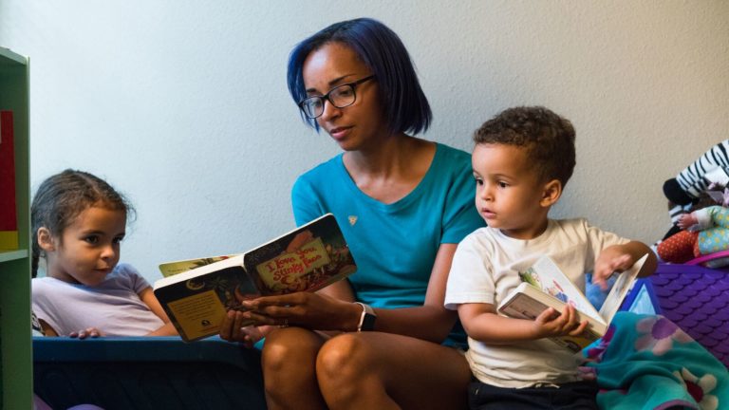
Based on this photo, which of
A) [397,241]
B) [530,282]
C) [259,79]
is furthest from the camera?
[259,79]

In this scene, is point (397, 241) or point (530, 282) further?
point (397, 241)

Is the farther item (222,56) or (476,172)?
(222,56)

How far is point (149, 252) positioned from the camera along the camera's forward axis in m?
2.33

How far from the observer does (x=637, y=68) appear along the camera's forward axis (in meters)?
2.08

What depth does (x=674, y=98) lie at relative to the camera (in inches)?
81.9

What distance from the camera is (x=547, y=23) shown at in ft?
6.82

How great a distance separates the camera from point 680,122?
82.0 inches

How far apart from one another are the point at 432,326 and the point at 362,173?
43 cm

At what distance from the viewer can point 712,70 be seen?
6.80 ft

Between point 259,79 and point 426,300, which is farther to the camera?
point 259,79

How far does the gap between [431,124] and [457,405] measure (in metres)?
0.82

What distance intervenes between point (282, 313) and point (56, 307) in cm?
70

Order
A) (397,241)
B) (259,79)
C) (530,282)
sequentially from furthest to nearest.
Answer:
(259,79) → (397,241) → (530,282)

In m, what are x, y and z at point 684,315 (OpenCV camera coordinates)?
(0.72, 0.25, 1.79)

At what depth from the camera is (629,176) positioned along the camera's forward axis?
82.7 inches

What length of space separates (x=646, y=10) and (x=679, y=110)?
10.6 inches

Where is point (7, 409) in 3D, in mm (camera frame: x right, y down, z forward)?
(-699, 400, 1570)

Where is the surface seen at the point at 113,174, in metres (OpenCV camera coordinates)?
(-0.72, -0.09, 2.31)

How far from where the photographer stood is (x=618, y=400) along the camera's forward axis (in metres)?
1.55

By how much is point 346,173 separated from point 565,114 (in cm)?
62

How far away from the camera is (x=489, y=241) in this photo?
161 centimetres
